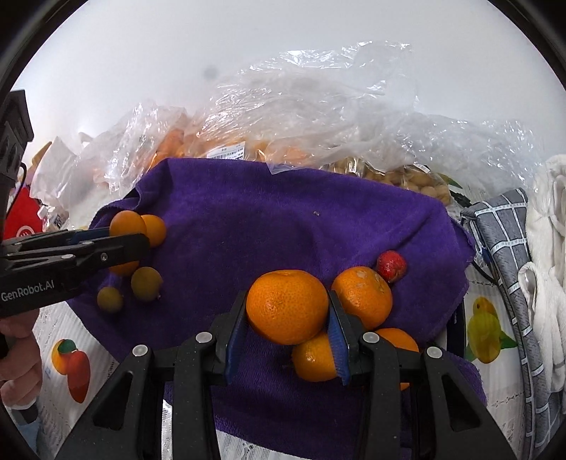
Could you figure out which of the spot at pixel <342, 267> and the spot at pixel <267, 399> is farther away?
the spot at pixel <342, 267>
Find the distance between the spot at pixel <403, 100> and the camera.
6.3 inches
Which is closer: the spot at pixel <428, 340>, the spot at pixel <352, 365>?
the spot at pixel <352, 365>
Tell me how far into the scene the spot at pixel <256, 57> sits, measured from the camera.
8.3 inches
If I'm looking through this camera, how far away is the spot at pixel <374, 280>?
4.8 inches
